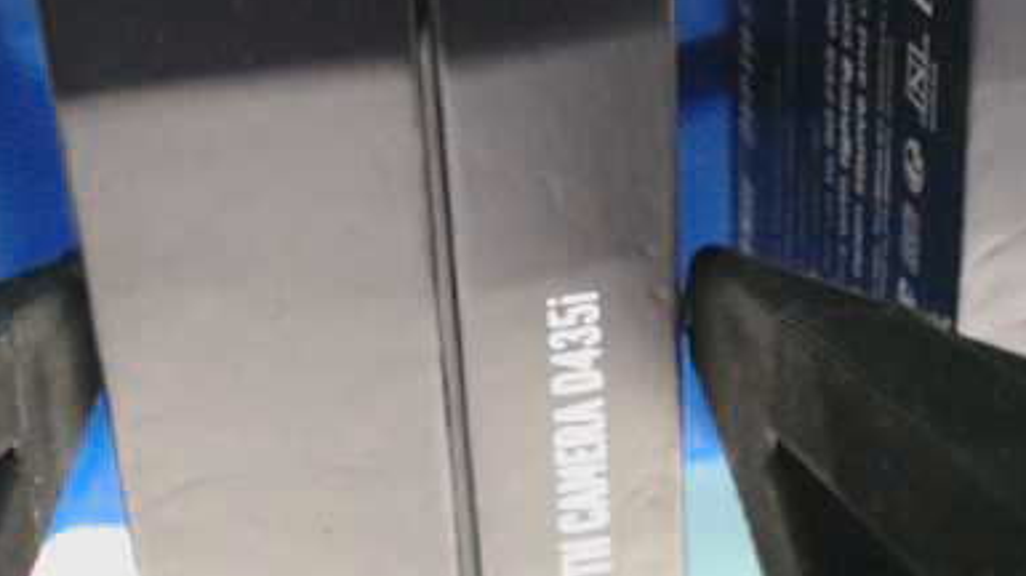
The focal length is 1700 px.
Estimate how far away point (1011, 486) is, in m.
0.098
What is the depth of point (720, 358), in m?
0.154
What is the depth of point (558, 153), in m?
0.145
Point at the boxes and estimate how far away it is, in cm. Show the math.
Pixel: (347, 185)
Edges: (78, 212), (678, 197)
Span in the image = √((678 - 78)² + (212 - 197)²) = 600 px
Real span ≈ 5.2 cm
Depth = focal length · real span / span in the image = 1700 · 5.2 / 600 = 14.7 cm
